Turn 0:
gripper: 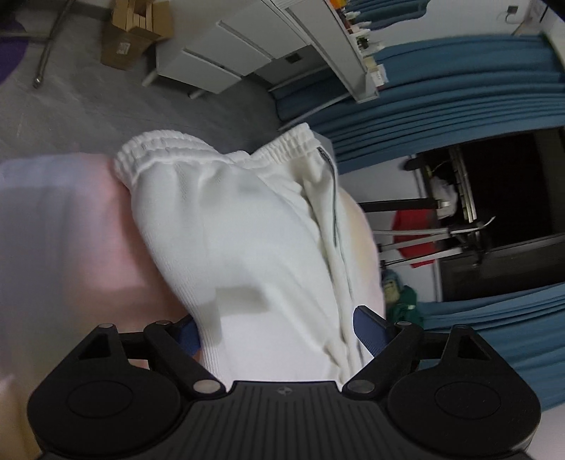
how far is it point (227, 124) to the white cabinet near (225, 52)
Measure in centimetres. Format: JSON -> {"estimate_cm": 57}
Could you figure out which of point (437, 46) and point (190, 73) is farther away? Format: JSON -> {"estimate": "point (437, 46)"}
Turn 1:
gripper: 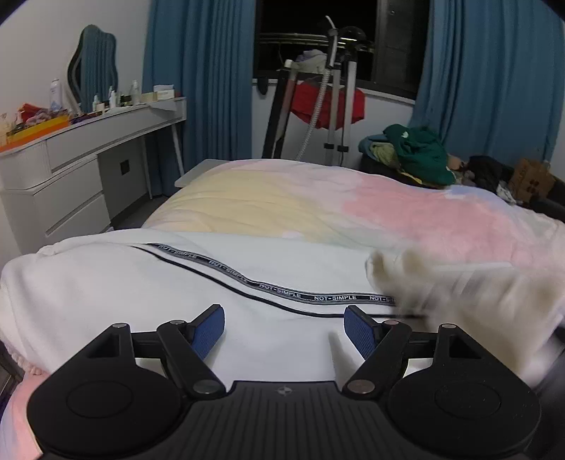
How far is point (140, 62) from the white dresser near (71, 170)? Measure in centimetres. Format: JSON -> {"estimate_cm": 124}
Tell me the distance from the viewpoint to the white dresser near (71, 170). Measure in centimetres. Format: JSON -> {"estimate_cm": 76}
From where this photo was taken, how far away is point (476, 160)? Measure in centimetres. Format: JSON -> {"estimate_cm": 131}
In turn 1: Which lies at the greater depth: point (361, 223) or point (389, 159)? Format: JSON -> {"estimate": "point (389, 159)"}
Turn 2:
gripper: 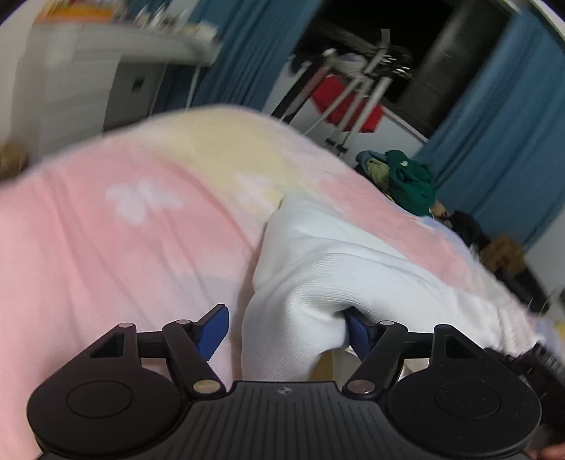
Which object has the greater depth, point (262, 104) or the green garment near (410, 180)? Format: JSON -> {"estimate": "point (262, 104)"}
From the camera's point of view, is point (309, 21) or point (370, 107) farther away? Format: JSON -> {"estimate": "point (309, 21)"}
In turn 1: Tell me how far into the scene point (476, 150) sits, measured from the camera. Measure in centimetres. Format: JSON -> {"estimate_cm": 152}
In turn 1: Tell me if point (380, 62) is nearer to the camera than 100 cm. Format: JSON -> {"estimate": false}
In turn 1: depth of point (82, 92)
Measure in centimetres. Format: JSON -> {"estimate_cm": 109}
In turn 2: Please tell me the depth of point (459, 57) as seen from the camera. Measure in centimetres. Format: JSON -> {"estimate_cm": 126}
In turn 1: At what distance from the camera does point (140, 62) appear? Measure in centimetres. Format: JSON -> {"estimate_cm": 138}
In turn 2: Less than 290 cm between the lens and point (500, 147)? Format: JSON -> {"estimate": true}
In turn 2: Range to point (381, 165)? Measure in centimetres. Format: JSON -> {"estimate_cm": 151}
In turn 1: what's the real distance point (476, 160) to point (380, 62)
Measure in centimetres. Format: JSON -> {"estimate_cm": 94}
